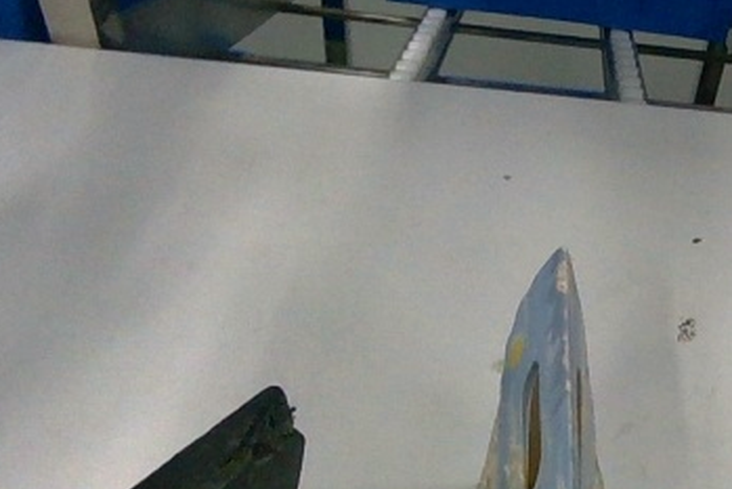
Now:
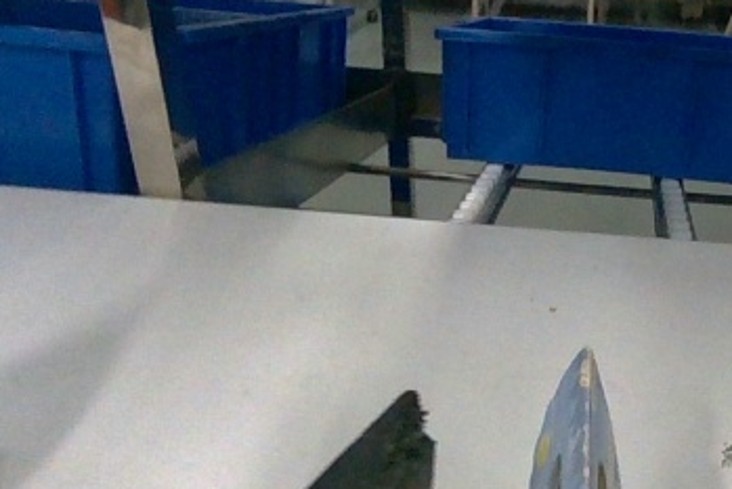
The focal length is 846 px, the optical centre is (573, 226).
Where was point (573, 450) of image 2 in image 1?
[553, 360]
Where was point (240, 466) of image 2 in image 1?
[189, 343]
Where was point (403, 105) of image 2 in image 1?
out of view
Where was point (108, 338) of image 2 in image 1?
[32, 205]
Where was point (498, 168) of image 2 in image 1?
[441, 14]
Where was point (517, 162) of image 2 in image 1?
[460, 8]
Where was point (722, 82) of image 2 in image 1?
out of view
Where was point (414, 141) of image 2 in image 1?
out of view
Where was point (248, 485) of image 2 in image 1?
[200, 363]
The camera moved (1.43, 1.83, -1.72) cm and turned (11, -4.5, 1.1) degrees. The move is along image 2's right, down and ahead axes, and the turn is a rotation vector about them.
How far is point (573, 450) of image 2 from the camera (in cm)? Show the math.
In image 1: (553, 360)
Lens distortion: small
With the camera's turn undone = (553, 360) rotated by (-11, 4.5, -1.1) degrees = (625, 534)
Shift in y = 534 - 450 = 84 px
Pixels from centre = 534 - 226 = 308 px
Depth = (focal length × move down - pixels from centre × move ahead) / shift = (846 × 1.83 - 308 × (-1.72)) / 84 = (1548.18 - (-529.76)) / 84 = 2077.94 / 84 = 24.7 cm
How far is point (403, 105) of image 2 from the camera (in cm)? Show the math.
In image 1: out of view, so can't triangulate
Depth ≈ 137.2 cm
